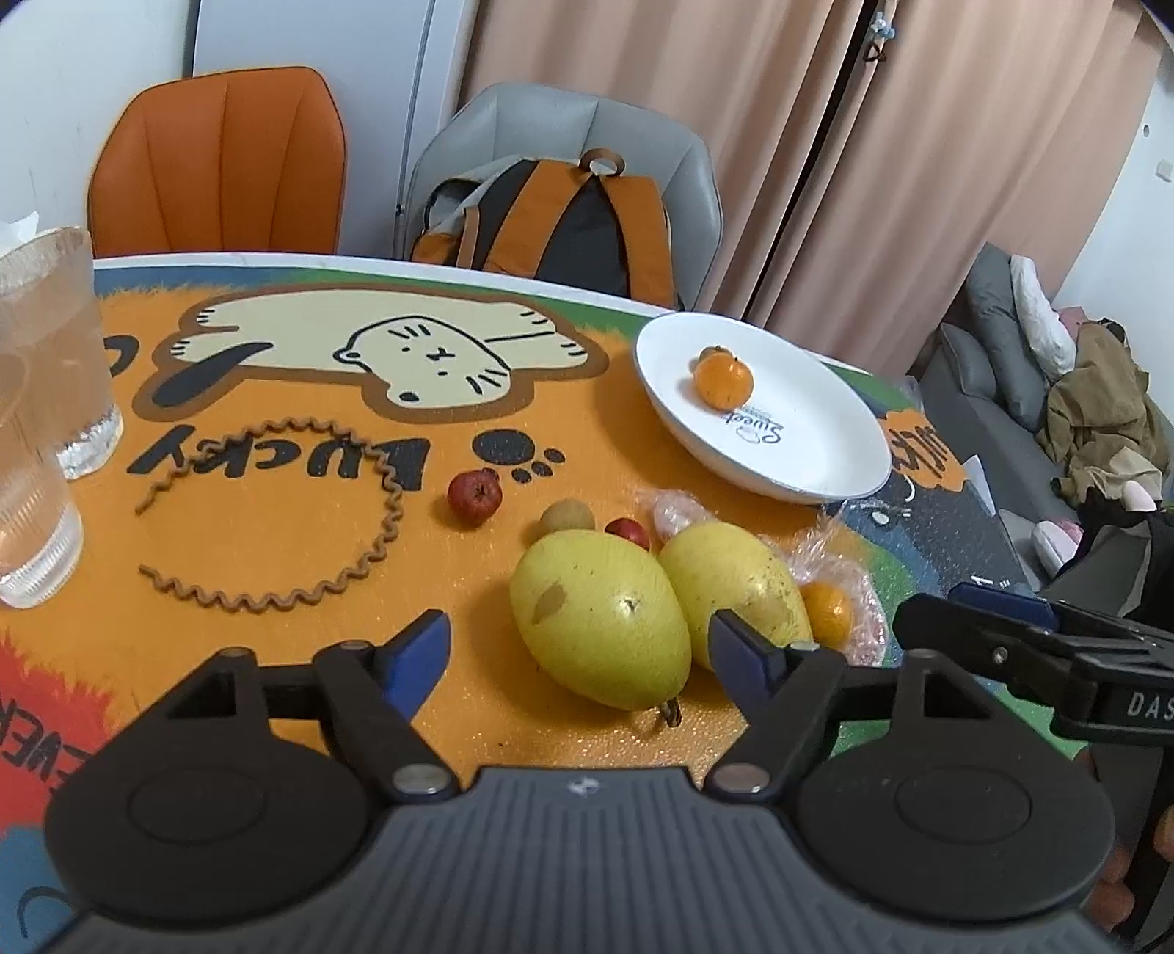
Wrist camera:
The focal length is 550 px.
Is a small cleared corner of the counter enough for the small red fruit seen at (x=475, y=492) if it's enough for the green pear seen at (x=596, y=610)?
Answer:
yes
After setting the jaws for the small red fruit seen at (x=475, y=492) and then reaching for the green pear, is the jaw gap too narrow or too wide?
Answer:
too narrow
